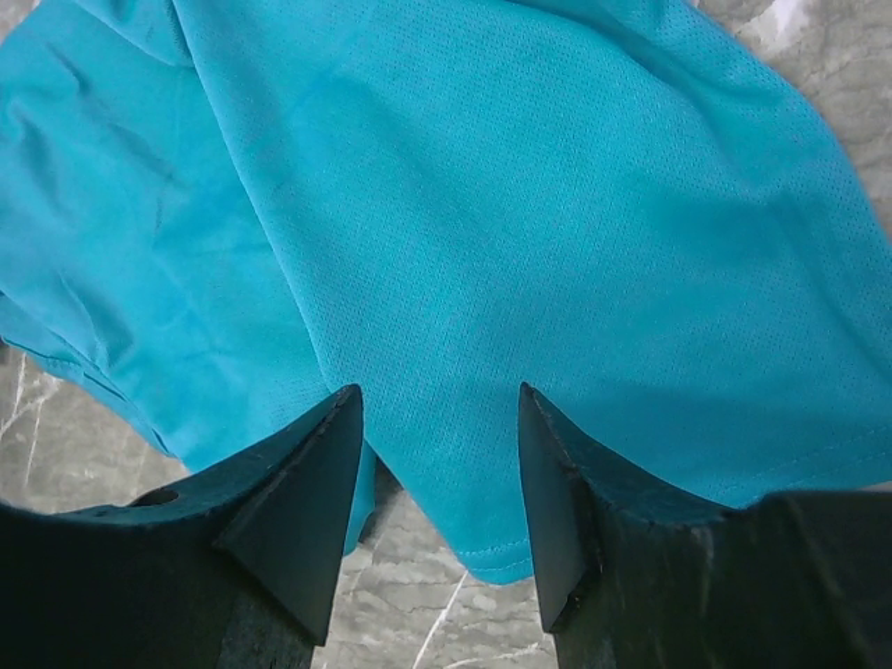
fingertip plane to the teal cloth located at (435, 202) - 0.09 meters
